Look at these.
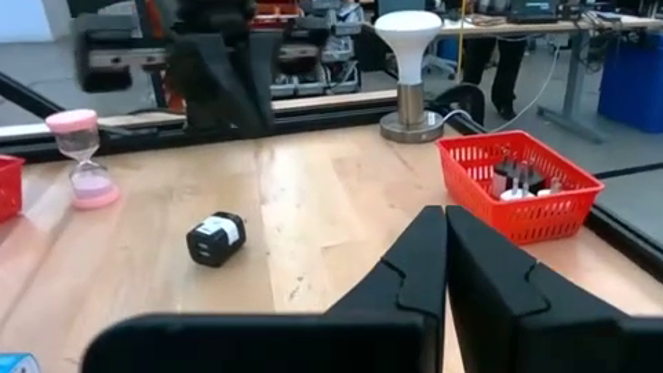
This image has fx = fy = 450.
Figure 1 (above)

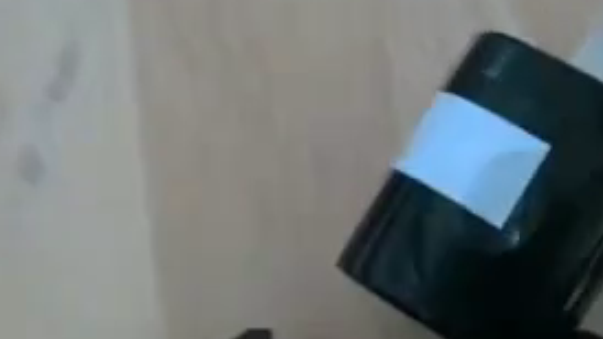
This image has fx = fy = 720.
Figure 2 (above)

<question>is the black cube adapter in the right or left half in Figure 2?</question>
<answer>Right.</answer>
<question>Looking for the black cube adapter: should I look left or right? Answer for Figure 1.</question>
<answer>Left.</answer>
